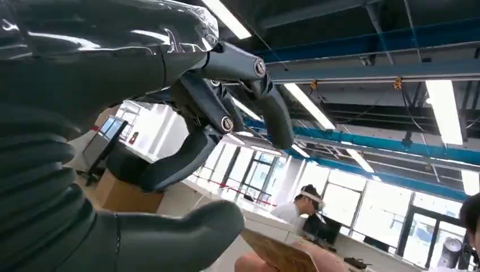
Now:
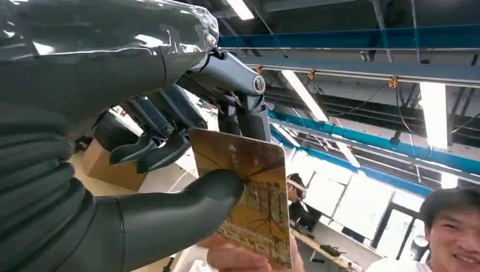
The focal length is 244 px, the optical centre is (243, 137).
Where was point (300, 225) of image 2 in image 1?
[320, 238]
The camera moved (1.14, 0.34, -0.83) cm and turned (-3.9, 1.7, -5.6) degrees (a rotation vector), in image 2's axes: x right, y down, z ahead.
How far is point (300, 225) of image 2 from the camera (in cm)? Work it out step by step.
Match in image 1: (320, 238)
Lens distortion: small
With the camera's turn undone = (320, 238) rotated by (3.9, -1.7, 5.6) degrees = (301, 225)
Parallax in x = 301 - 300 = 1 px, too small to triangulate
Depth ~ 263.5 cm
